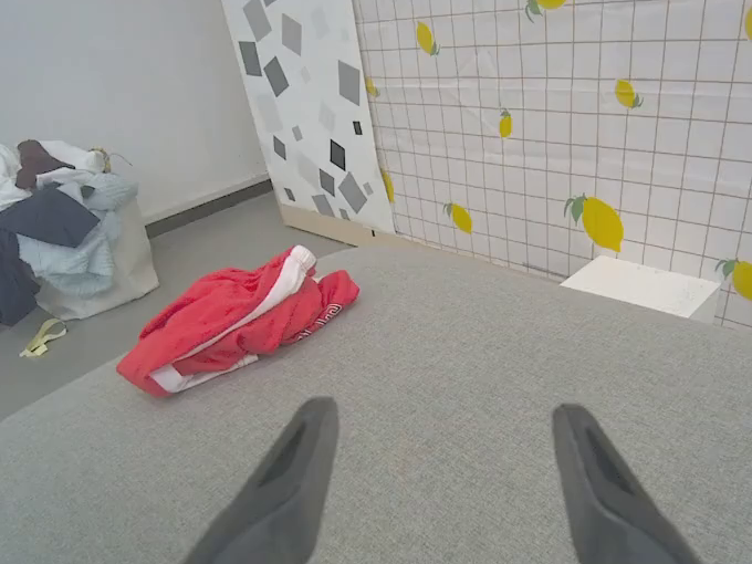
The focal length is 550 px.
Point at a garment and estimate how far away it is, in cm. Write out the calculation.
Position in the image: (232, 319)
Edge pixels: (118, 367), (339, 271)
Apparent span = sqrt((339 - 118)**2 + (367 - 271)**2) = 241 px
Physical span ~ 19.3 cm
Distance = focal length * physical span / apparent span = 550 * 19.3 / 241 = 44.0 cm
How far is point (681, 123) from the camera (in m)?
0.794
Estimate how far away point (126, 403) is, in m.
0.431
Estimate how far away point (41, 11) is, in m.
1.481
